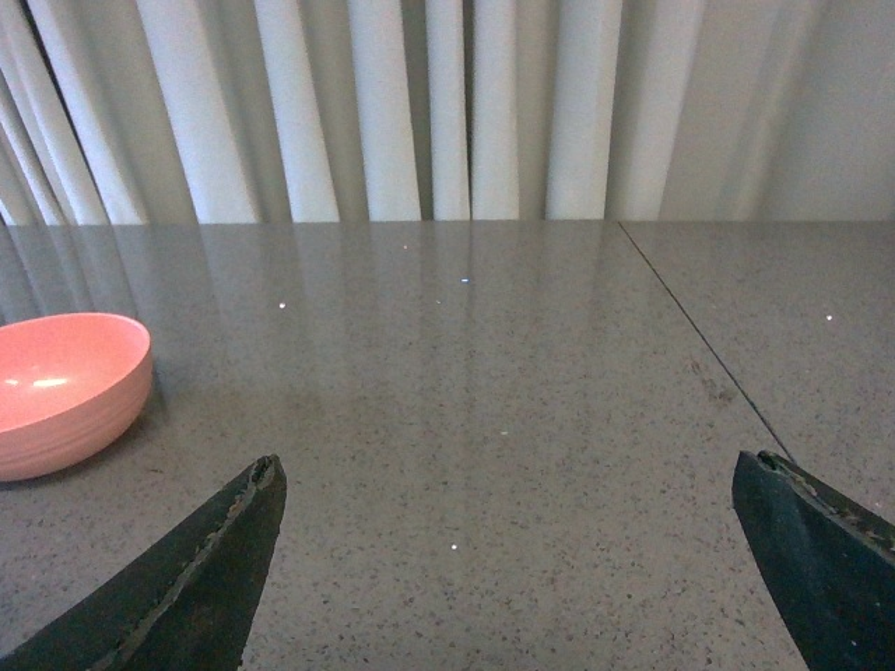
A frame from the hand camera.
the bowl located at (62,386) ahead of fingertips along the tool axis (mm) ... 235
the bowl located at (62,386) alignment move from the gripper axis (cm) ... left 27.3, down 14.5
